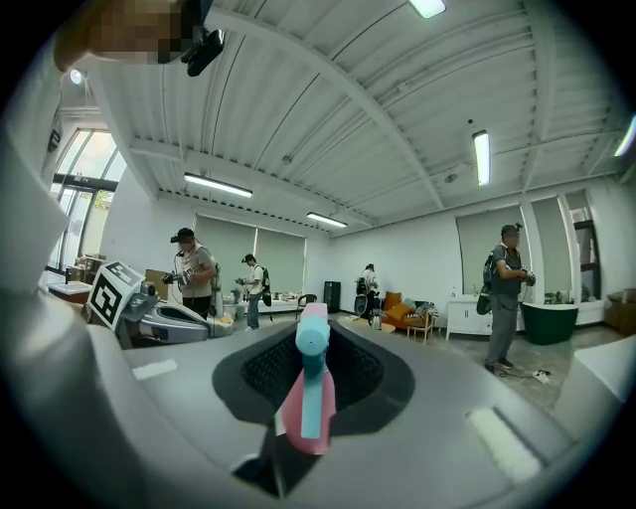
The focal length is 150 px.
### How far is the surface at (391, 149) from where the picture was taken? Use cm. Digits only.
172.9

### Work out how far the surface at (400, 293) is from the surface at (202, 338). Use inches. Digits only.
161.1

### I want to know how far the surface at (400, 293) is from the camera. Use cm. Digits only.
344.3

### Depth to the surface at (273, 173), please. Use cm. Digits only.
239.4

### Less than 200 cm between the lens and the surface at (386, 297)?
No.

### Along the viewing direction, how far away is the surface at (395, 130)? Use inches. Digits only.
49.1

